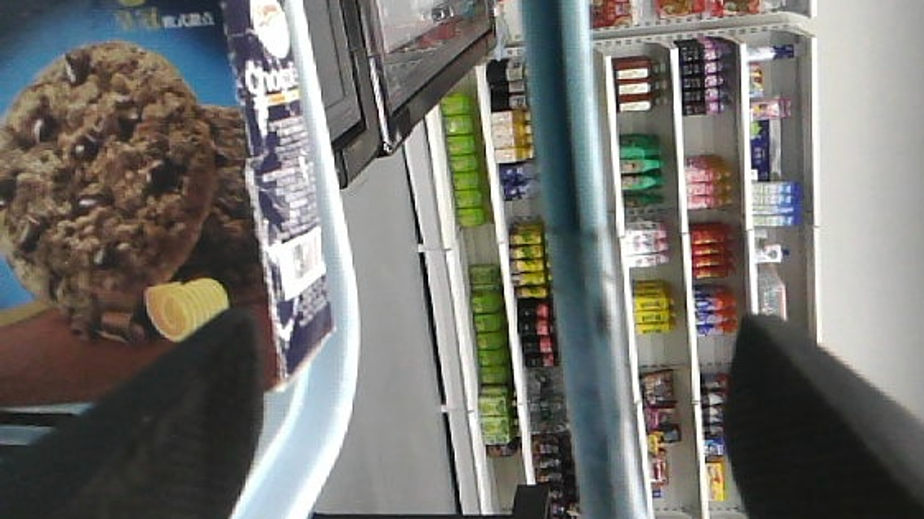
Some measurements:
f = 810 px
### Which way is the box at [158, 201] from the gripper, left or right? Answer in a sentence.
The box at [158, 201] is positioned to the gripper's left.

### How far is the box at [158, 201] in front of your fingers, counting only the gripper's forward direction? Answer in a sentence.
Along the tool axis, the box at [158, 201] sits beyond the tool tip by 11.4 cm.

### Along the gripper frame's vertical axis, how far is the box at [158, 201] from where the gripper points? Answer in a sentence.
In the gripper's own frame, the vertical correction needed to align with the box at [158, 201] is 2.5 cm down.

